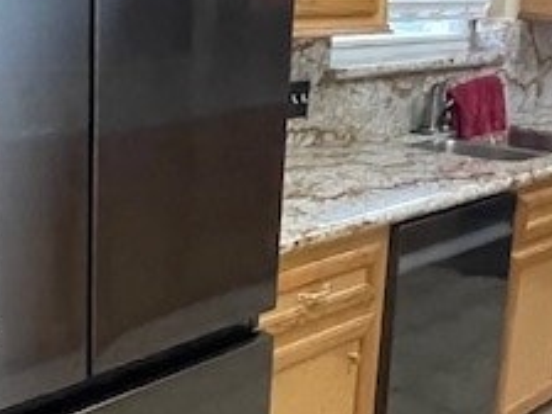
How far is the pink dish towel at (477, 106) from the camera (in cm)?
337.9
